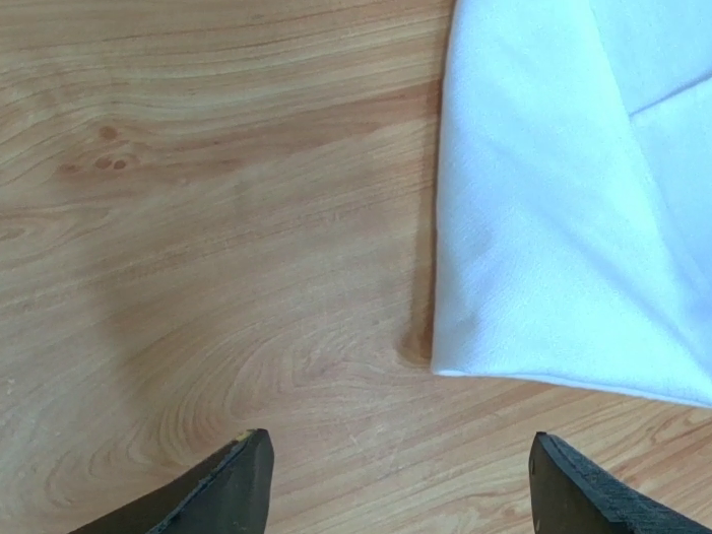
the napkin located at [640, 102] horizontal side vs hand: right
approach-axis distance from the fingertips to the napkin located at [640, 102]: 8.9 inches
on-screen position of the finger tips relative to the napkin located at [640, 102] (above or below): below
